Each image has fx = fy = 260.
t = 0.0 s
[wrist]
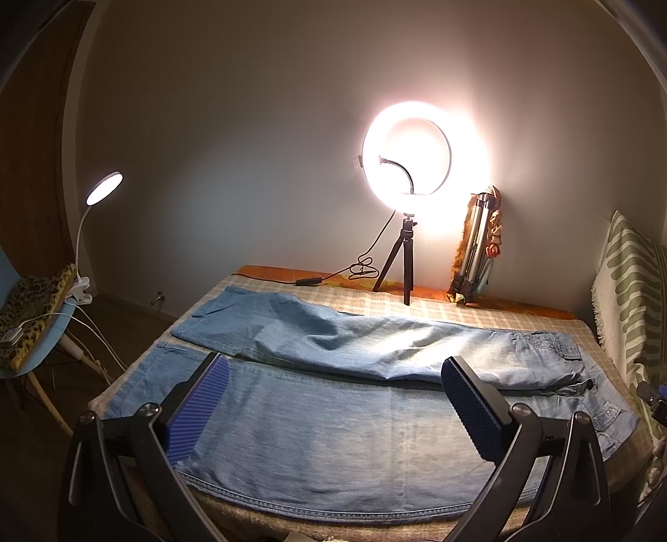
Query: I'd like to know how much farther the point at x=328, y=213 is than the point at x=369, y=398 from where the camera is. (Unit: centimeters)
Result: 32.8
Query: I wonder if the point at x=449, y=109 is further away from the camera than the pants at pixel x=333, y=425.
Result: Yep
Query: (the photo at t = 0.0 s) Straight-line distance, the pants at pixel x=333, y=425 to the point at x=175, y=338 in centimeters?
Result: 37.5
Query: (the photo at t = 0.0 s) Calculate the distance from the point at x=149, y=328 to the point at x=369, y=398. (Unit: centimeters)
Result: 111.5
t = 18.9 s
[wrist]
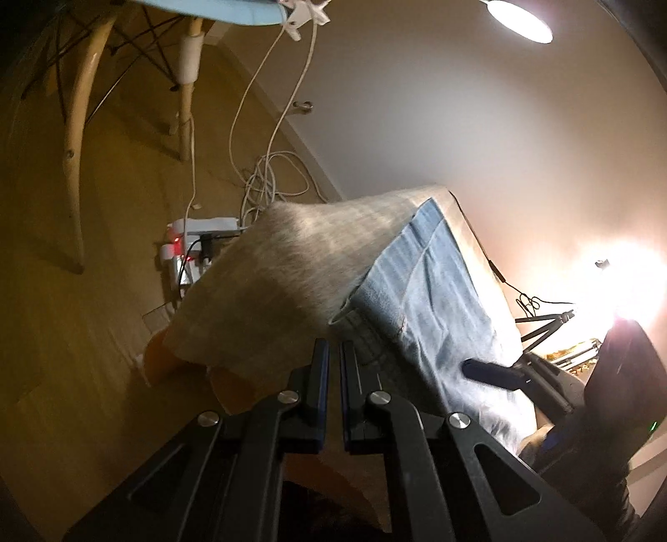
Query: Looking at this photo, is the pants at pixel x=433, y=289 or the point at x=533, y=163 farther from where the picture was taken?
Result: point at x=533, y=163
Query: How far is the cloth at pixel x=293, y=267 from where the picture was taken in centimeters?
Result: 14.0
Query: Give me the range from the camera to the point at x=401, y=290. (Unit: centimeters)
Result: 17.4
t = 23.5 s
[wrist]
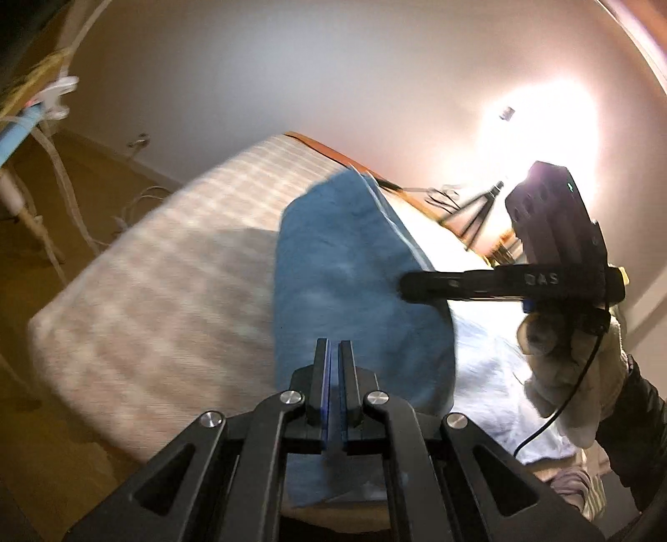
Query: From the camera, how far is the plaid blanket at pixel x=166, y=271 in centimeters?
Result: 17.7
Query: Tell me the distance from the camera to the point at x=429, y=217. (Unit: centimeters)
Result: 57.8
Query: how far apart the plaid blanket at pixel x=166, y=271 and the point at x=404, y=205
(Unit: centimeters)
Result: 49.2
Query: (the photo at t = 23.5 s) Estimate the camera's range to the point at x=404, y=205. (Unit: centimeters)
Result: 53.8
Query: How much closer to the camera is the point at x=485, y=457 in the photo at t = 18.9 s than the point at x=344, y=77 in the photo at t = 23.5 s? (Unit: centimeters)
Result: 40.8
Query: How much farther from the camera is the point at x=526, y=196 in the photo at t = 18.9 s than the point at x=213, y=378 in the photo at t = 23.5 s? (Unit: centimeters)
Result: 38.4
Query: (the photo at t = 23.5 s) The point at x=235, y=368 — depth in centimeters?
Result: 16.3
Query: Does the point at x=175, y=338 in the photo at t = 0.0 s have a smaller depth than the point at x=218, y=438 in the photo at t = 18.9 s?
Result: Nope
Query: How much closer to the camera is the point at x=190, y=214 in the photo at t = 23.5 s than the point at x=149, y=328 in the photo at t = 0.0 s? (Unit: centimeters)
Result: 76.5
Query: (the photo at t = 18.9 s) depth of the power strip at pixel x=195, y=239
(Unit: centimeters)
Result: 40.8
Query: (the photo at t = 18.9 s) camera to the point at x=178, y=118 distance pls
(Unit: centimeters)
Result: 38.5
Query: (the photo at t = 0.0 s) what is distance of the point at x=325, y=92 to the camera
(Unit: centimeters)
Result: 55.8
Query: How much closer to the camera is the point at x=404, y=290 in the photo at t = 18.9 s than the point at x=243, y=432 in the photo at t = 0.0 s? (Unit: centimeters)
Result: 12.7
